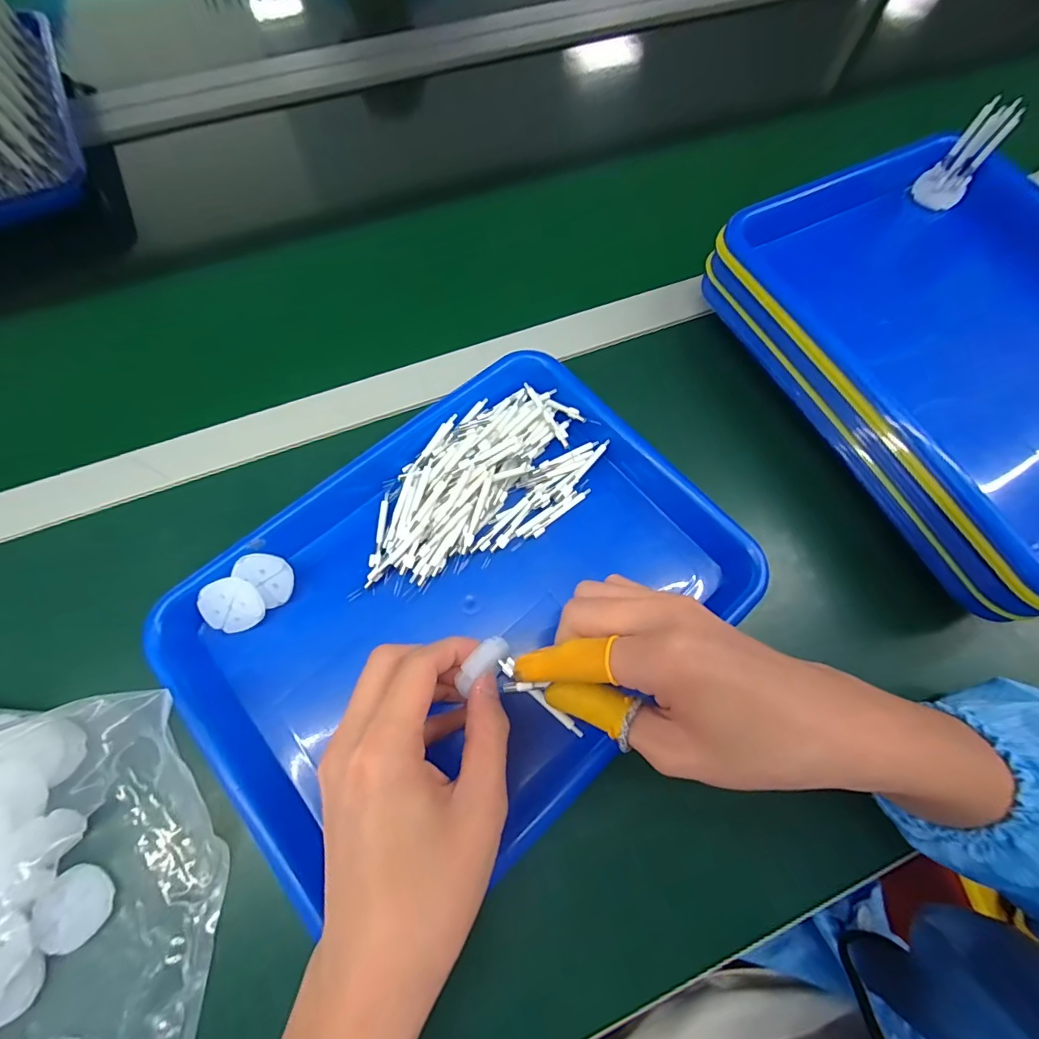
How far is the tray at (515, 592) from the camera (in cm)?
30.5
